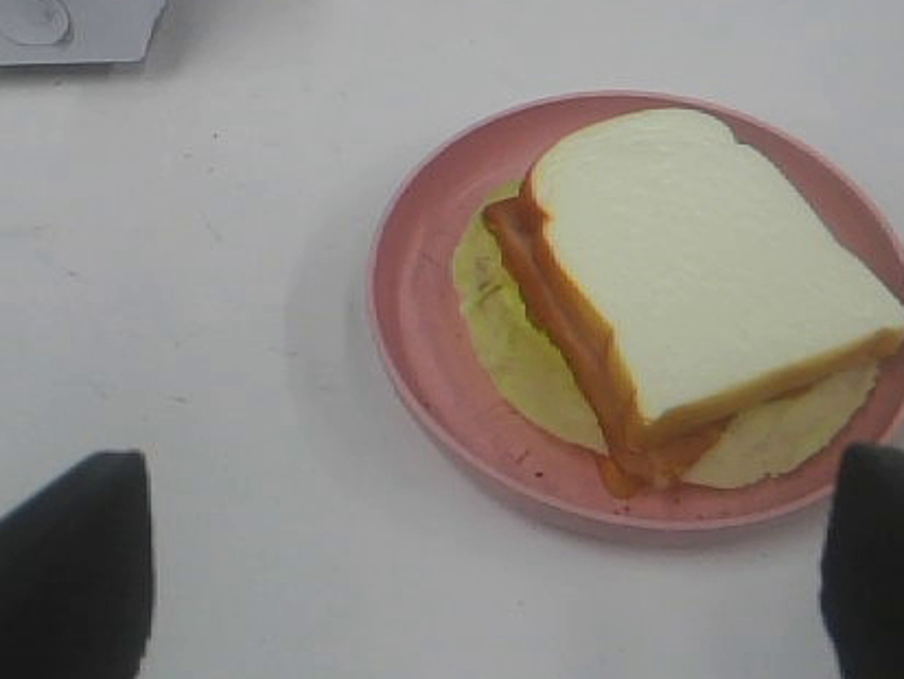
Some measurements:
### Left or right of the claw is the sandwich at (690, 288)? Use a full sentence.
In this image, the sandwich at (690, 288) sits on the gripper's right.

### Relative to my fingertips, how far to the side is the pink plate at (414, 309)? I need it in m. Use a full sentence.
The side offset from the fingertips to the pink plate at (414, 309) works out to 0.024 m left.

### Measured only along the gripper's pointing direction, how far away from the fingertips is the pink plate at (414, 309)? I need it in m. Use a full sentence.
Ignoring sideways offset, the pink plate at (414, 309) is ahead of the fingertips along the gripper's pointing direction by 0.288 m.

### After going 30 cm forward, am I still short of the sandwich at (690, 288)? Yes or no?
no

